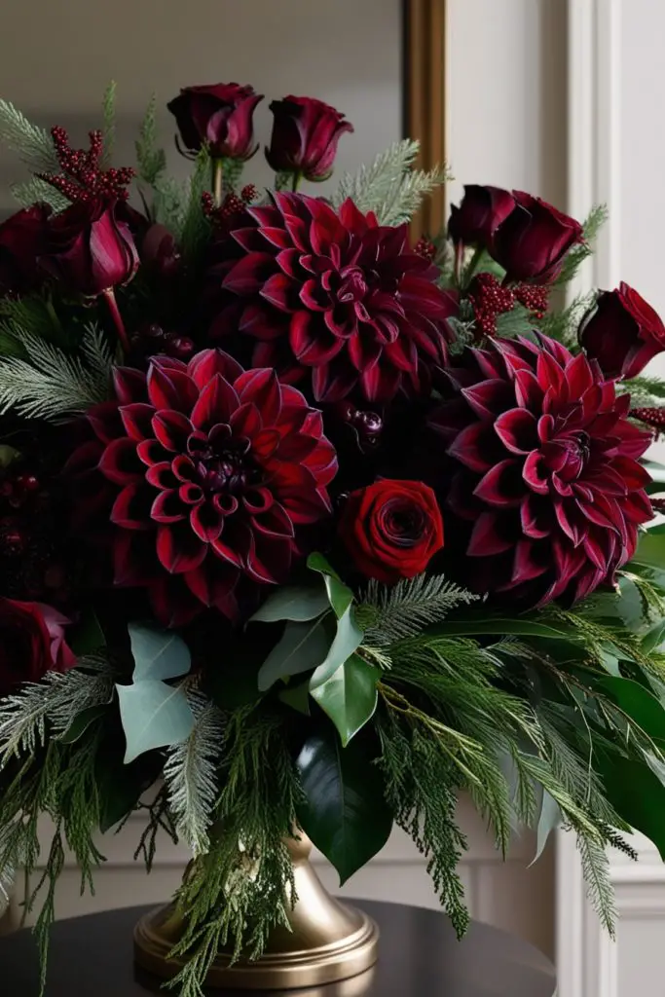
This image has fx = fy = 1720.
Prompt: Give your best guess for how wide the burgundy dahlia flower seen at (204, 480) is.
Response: 14.3 cm

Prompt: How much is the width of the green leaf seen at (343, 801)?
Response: 4.6 cm

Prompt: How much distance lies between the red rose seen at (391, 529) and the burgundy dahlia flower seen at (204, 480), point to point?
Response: 10.1 cm

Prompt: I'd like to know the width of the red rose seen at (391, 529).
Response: 5.5 cm

